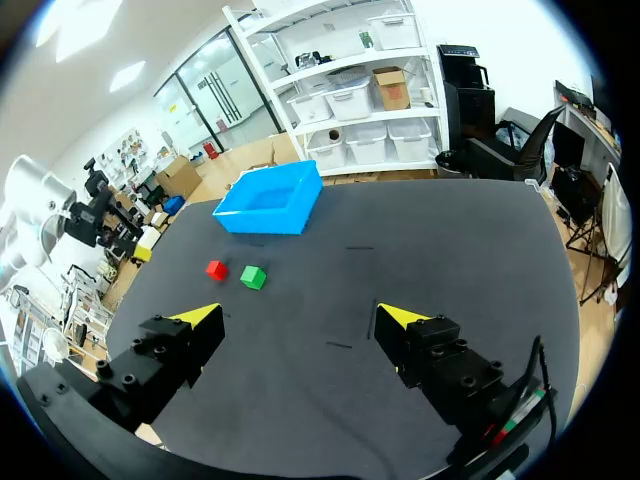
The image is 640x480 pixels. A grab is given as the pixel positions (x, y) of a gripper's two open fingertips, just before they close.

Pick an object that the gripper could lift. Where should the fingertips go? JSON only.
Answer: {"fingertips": [[210, 282], [227, 262]]}

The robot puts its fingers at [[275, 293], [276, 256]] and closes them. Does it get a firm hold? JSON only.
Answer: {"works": false, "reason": "misses"}

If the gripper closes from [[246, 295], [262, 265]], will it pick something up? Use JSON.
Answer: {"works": true}

